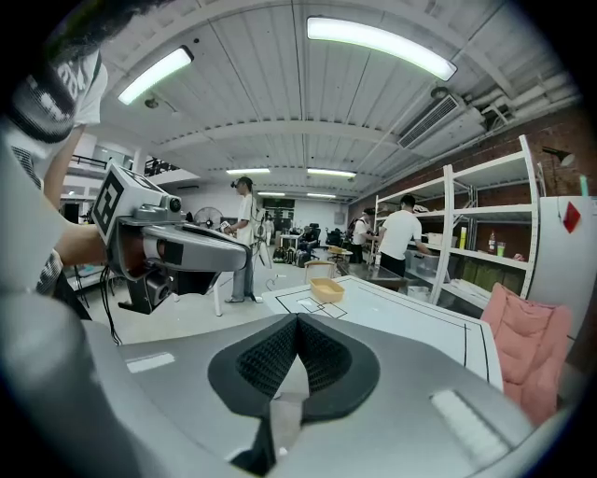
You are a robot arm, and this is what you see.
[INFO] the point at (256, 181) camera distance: 5123 mm
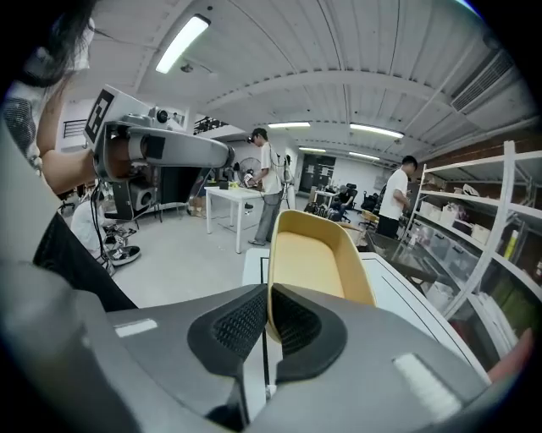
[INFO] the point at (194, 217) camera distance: 2567 mm
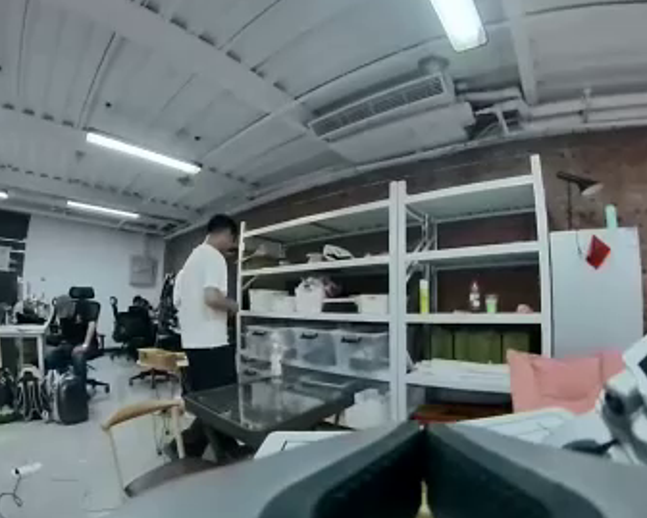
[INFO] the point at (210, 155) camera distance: 3468 mm
